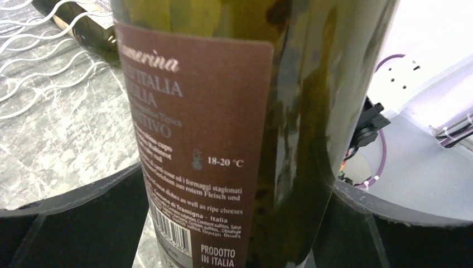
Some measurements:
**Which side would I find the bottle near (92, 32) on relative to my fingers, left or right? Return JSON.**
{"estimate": "left"}

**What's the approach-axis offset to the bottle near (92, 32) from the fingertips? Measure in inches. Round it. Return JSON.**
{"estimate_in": 12}

